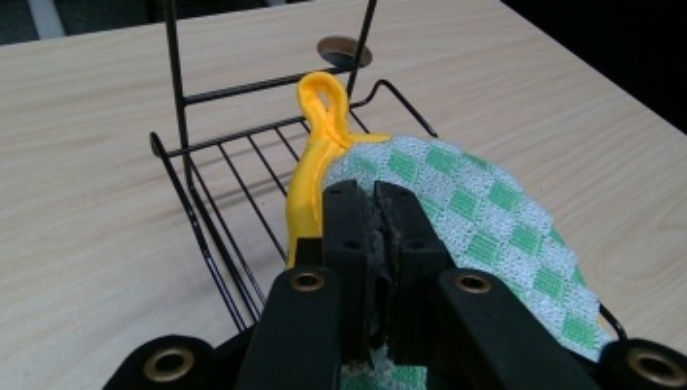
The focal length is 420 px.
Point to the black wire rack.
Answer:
(239, 171)

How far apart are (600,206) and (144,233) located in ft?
1.021

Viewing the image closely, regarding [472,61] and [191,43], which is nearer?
[191,43]

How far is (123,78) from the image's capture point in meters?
0.296

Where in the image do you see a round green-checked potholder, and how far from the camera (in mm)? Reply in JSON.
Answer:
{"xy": [472, 216], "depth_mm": 140}

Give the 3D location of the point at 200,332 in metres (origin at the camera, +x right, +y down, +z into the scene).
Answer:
(-0.069, 0.067, 0.201)

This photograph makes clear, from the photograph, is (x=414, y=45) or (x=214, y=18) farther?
(x=414, y=45)

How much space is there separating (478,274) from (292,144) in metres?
0.230

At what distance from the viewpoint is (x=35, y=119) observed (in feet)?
0.846

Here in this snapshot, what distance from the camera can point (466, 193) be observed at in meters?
0.144

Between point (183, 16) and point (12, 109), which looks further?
point (183, 16)

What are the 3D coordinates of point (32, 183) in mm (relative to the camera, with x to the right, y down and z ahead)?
(-175, -7, 230)

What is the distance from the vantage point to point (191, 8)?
55.28 inches

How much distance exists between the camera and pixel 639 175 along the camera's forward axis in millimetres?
349

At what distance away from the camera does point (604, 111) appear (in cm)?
39.8

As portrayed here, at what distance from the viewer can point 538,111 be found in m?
0.375

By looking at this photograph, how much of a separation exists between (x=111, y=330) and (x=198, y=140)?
13.0cm

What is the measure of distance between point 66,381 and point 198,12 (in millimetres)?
1460

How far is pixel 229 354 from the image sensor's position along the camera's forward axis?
6.7 centimetres
